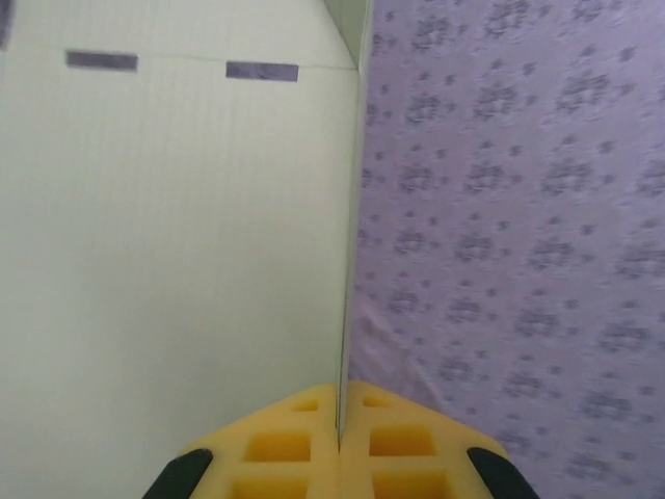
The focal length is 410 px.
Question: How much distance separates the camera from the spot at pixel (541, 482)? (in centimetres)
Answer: ~52 cm.

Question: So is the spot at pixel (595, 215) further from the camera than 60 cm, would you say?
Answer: No.

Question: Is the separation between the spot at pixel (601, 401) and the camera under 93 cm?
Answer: Yes.

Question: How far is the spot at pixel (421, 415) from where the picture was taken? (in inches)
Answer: ~3 in.

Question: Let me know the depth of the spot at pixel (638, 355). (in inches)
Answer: ~17 in.

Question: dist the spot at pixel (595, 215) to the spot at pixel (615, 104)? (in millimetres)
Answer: ~113 mm.

